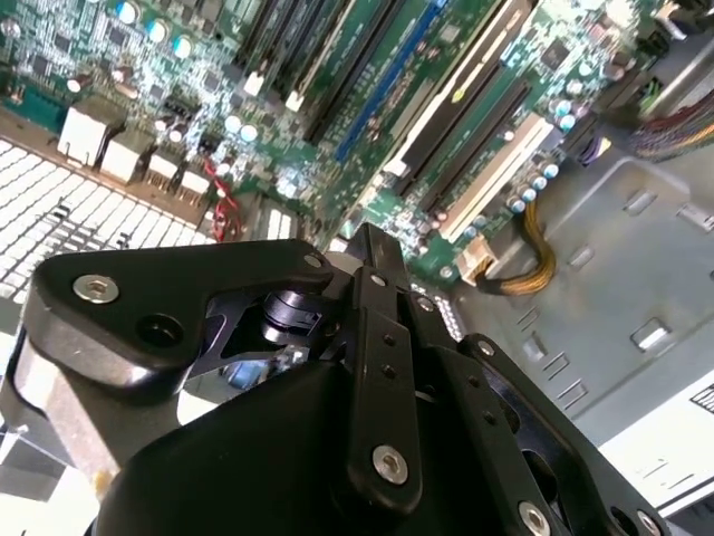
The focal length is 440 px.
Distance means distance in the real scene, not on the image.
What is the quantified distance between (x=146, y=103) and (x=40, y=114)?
0.167 feet

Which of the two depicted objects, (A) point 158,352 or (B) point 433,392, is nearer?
(A) point 158,352

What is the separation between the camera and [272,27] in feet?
0.70

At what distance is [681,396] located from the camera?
0.543 feet

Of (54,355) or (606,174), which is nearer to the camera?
(54,355)

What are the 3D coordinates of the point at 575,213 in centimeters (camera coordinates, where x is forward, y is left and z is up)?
(24.7, -12.3, 3.0)

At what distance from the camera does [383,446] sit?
65 millimetres

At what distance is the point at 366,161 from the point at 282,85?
0.195 feet

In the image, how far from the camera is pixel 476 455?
7.2 cm

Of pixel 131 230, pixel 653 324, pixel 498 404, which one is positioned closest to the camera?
pixel 498 404

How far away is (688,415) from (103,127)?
0.922ft

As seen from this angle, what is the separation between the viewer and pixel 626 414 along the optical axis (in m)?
0.18

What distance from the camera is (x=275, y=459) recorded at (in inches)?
2.50

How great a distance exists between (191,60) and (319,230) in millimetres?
107

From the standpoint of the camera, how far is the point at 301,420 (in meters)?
0.07

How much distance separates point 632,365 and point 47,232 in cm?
24.6

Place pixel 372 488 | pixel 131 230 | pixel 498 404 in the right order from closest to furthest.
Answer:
pixel 372 488 → pixel 498 404 → pixel 131 230

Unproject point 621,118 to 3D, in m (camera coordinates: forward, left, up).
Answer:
(0.192, -0.117, 0.065)

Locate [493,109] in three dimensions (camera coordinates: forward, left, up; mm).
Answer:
(239, -75, 86)

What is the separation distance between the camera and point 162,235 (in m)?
0.21

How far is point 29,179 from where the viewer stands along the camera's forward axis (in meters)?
0.19

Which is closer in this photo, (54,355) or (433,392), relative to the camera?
(54,355)

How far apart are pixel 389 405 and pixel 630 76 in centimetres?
23.7
